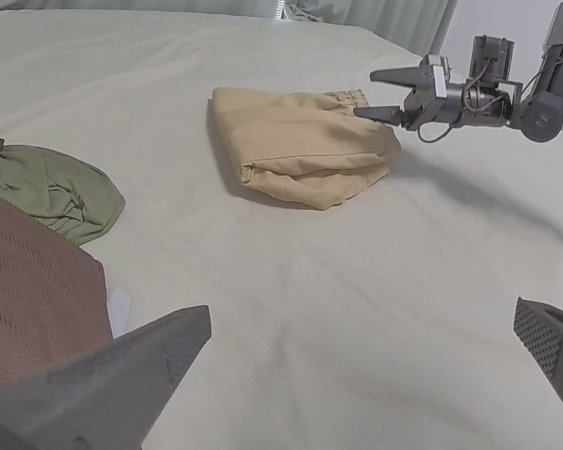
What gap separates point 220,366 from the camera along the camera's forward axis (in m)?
0.240

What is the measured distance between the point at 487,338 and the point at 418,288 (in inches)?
3.34

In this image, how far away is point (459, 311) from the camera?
29.7 centimetres

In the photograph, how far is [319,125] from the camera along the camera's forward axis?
408mm

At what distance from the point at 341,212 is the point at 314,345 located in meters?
0.170

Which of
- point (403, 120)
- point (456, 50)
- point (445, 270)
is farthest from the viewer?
point (456, 50)

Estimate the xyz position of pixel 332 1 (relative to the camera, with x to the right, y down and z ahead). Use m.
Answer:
(0.207, -1.064, 1.320)

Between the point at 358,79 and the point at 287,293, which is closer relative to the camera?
the point at 287,293

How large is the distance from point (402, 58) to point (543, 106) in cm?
96.5

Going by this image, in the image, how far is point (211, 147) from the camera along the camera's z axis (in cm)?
42.9

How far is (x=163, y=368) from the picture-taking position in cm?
8.7

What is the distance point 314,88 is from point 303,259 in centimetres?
45.9

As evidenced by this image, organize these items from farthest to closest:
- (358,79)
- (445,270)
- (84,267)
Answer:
(358,79) > (445,270) > (84,267)

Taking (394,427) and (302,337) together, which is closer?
(394,427)

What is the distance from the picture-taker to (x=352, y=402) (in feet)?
0.755

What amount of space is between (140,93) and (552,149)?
0.976 meters

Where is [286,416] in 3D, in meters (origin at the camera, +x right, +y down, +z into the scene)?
(-0.001, 0.132, 0.219)

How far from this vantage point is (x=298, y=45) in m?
0.920

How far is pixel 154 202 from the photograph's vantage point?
1.122 feet

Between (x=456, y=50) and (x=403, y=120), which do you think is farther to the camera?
(x=456, y=50)

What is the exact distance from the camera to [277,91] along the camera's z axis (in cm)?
60.1

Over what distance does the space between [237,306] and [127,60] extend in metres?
0.566

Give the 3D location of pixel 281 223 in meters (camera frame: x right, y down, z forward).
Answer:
(0.000, -0.001, 0.355)
